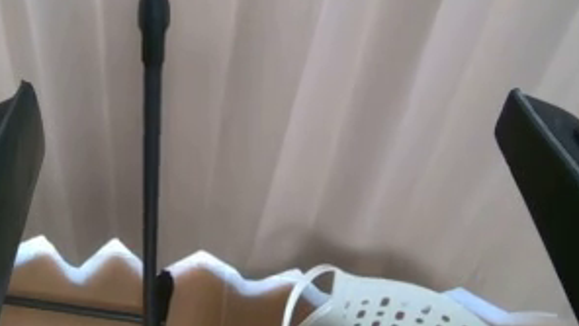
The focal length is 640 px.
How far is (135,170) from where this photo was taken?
120.8 centimetres

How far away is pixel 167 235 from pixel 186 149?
0.247 m

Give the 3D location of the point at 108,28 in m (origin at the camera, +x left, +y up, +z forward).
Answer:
(0.286, 0.213, 0.977)

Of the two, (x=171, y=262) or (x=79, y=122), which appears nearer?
(x=79, y=122)

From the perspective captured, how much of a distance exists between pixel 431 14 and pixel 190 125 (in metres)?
0.448

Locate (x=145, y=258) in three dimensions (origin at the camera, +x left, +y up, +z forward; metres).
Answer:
(0.225, -0.149, 0.979)

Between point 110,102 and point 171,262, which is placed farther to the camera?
point 171,262

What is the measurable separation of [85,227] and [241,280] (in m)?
0.368

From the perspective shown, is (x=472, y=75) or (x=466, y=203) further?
(x=466, y=203)

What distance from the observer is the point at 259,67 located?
1.020m

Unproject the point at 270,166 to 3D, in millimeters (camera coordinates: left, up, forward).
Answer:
(36, -7, 1148)

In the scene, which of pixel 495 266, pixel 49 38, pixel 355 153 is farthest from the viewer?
pixel 495 266

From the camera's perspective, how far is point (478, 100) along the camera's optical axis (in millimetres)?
1036

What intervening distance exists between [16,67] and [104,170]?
0.292 m

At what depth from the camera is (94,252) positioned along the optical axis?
4.481ft

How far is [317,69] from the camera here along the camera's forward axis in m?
0.987

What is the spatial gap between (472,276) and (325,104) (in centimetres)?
60.3

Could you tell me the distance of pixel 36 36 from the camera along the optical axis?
3.029 ft

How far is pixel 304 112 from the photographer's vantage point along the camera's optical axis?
3.452 feet

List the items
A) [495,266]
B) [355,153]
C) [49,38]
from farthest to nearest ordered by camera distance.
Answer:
[495,266] > [355,153] > [49,38]

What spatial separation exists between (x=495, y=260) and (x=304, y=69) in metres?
0.664

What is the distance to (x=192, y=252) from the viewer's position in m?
1.426

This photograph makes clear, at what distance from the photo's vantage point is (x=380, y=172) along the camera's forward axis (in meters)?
1.135
